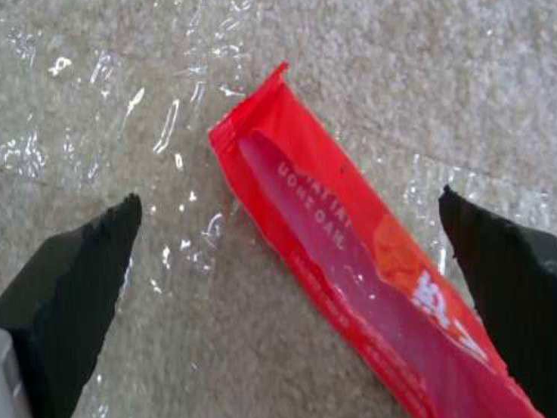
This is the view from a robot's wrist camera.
Judging from the image, how far is pixel (x=204, y=248) from pixel (x=249, y=359)?
a. 0.07 m
b. 0.03 m
-> b
Judging from the image, how far is pixel (x=523, y=29) from pixel (x=199, y=188)?
a. 0.11 m
b. 0.23 m
c. 0.07 m
d. 0.16 m
-> d
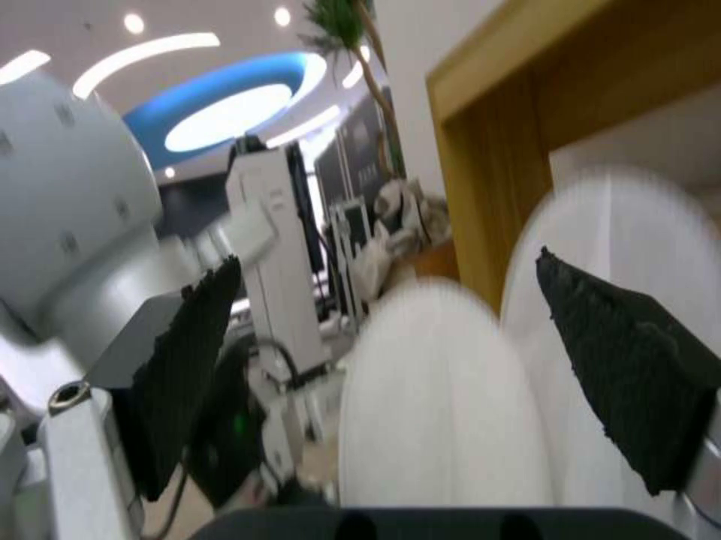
Judging from the image, how far is pixel (x=589, y=133) from pixel (x=522, y=25)?
a. 0.89 m
b. 0.44 m
c. 3.71 m
d. 1.82 m
-> b
Judging from the image, how far is pixel (x=693, y=64) from pixel (x=227, y=93)?
a. 12.48 m
b. 3.25 m
c. 5.09 m
d. 7.97 m
-> c
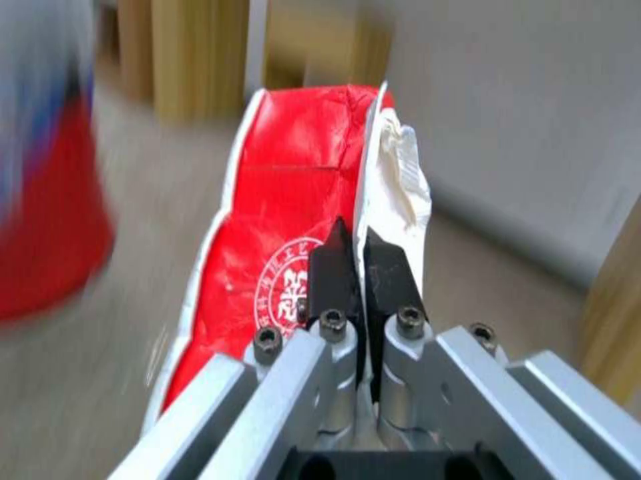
Judging from the image, how far is pixel (x=308, y=50) from pixel (x=503, y=101)?
a. 0.58 m
b. 0.84 m
c. 1.20 m
-> a
Judging from the image, how far is pixel (x=224, y=127) from pixel (x=409, y=97)?
a. 0.39 m
b. 0.78 m
-> b
